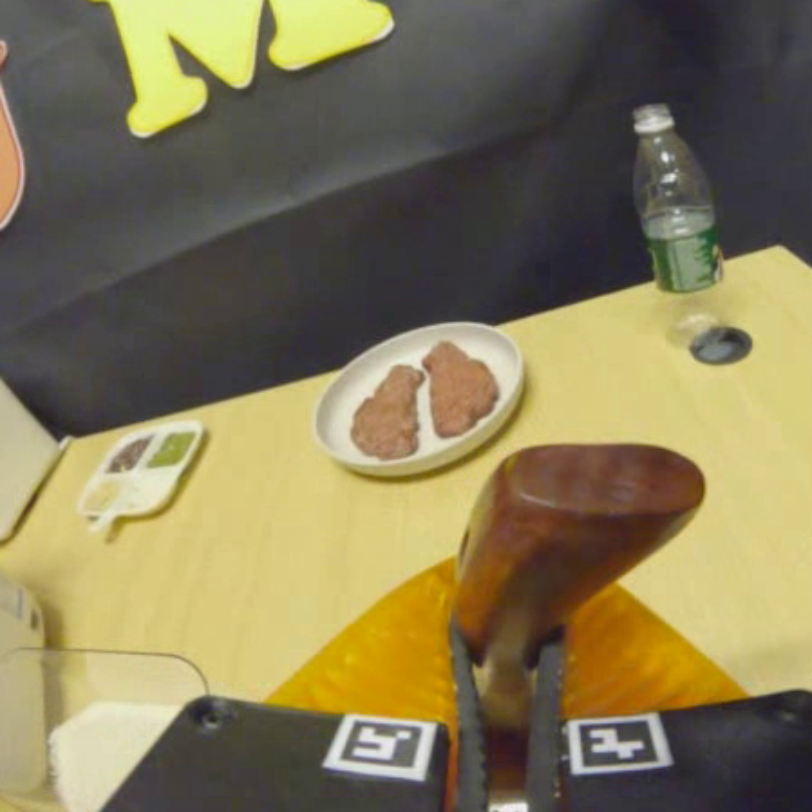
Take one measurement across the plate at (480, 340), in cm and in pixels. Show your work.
True span ≈ 20.1 cm
Edges: (317, 437), (521, 363)
Apparent span = √((521 - 317)² + (437 - 363)²) = 217 px
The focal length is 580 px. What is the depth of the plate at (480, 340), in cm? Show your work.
Distance = focal length × true span / apparent span = 580 × 20.1 / 217 = 53.7 cm
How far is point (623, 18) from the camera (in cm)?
57.1
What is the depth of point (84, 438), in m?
0.684
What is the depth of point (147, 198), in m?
0.624
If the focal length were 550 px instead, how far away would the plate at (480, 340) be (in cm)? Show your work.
Distance = focal length × true span / apparent span = 550 × 20.1 / 217 = 50.9 cm
